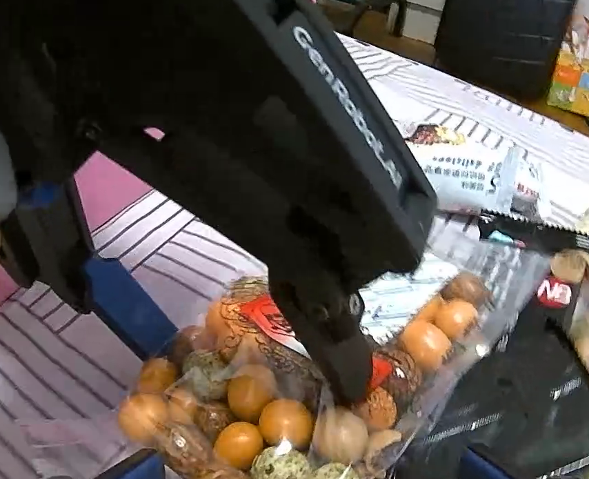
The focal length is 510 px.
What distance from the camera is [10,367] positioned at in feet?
0.648

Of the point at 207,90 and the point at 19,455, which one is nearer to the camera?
the point at 207,90

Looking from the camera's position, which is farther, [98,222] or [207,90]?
[98,222]

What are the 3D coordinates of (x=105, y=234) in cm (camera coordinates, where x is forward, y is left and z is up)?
(26.1, 10.0, 0.5)

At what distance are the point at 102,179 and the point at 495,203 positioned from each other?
0.210 m

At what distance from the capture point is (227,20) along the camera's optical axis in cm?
7.6

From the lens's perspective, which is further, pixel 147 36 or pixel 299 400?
pixel 299 400

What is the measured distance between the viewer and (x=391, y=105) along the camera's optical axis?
38.6cm

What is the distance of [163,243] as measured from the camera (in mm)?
260

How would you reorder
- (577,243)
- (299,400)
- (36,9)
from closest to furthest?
1. (36,9)
2. (299,400)
3. (577,243)

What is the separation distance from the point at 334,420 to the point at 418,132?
0.211 metres

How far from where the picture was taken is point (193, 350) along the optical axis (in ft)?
0.576

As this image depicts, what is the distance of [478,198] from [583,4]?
1.535 meters

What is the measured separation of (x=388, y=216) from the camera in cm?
9.7

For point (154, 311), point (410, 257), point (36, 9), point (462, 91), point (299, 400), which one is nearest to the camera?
point (36, 9)

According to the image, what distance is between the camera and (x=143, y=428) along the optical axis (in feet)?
0.483

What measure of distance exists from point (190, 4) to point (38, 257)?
0.125 meters

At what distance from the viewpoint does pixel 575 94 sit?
4.700 ft

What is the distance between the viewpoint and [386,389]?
0.157 metres

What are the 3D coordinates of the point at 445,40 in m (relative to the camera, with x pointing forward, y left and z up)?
(1.447, -0.446, 0.624)

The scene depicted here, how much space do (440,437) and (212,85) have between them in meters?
0.143

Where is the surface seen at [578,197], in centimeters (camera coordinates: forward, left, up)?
(33.0, -20.2, 3.8)

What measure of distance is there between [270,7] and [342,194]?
0.125 feet
